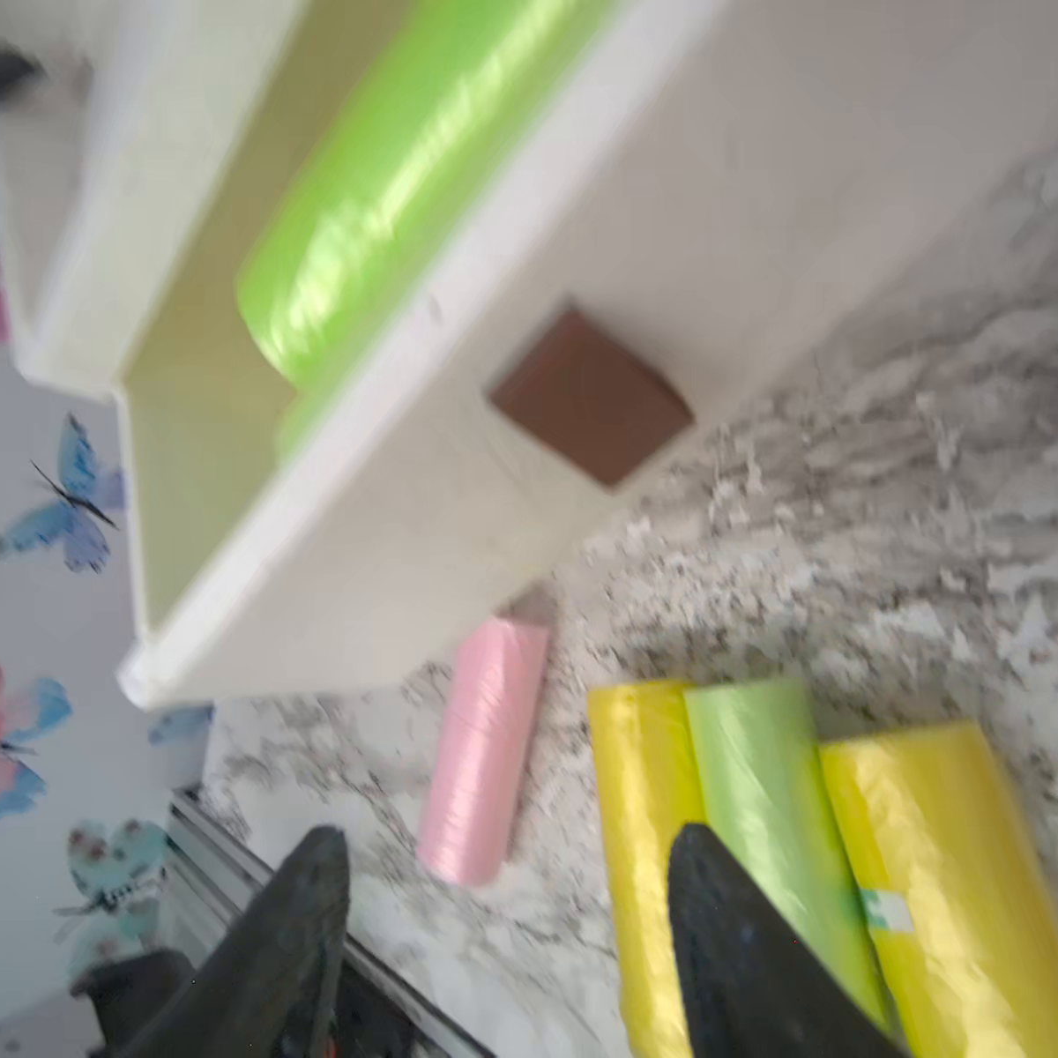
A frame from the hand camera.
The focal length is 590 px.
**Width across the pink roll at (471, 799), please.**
My estimate is 46mm.

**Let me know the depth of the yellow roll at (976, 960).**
That's 170mm.

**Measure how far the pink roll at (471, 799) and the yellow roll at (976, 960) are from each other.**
Looks like 205mm.

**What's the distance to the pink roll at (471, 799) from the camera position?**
Depth: 310mm.

